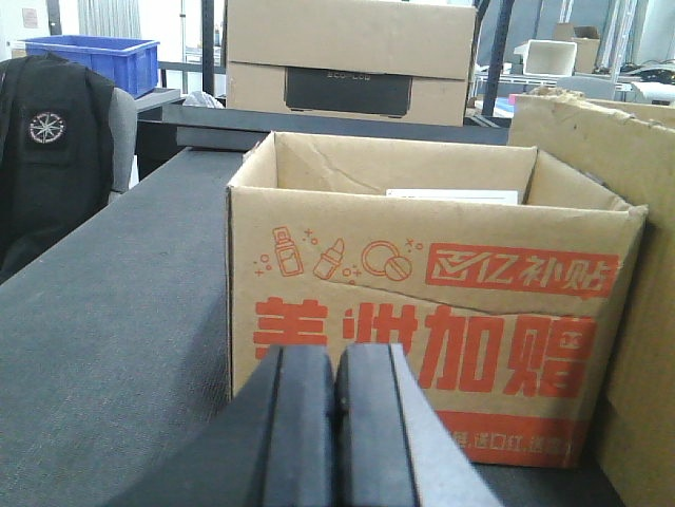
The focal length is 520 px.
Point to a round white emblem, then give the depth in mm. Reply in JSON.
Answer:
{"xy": [46, 137], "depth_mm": 1042}

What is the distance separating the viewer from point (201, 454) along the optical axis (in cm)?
7.0

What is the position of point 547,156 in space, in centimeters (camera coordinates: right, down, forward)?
(15.9, -5.2, 37.4)

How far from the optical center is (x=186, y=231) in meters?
0.614

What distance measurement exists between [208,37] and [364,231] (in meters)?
1.452

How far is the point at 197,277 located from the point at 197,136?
0.536 meters

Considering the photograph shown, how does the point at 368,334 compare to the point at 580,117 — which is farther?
the point at 580,117

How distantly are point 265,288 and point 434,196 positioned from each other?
0.173 m

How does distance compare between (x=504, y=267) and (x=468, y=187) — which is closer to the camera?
(x=504, y=267)

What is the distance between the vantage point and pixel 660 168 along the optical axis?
0.256 meters

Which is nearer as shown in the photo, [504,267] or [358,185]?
[504,267]

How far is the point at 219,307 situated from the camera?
45.1cm

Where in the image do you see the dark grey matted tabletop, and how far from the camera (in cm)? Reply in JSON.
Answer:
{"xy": [127, 316], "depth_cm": 43.0}

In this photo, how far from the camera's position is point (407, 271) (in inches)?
10.37

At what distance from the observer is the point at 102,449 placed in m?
0.299

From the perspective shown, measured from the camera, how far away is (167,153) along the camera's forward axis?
1296 millimetres

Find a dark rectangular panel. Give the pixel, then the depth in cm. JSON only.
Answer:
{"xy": [348, 93], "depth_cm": 96.7}

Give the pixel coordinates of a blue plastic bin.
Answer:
(89, 58)

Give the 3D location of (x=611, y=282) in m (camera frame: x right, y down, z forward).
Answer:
(0.143, 0.026, 0.263)

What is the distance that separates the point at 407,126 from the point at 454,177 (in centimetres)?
58.1

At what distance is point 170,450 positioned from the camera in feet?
0.998
